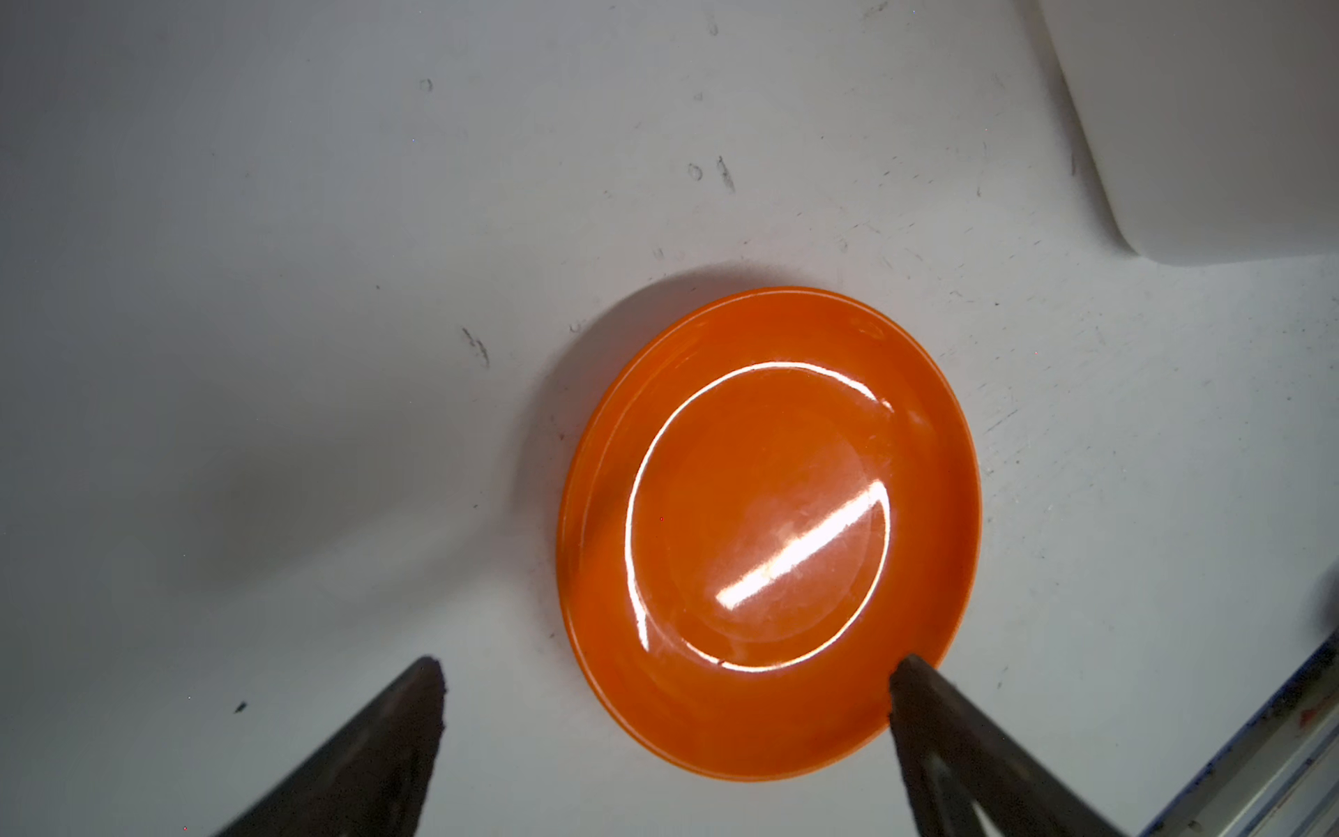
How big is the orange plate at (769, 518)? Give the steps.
Physical size ≈ 15.2 cm
Edge pixels: (720, 777), (817, 290)
Size in pixels = √((817 - 720)² + (777 - 290)²) = 497 px
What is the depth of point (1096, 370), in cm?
20.4
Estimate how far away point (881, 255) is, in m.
0.174
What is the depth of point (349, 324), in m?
0.134
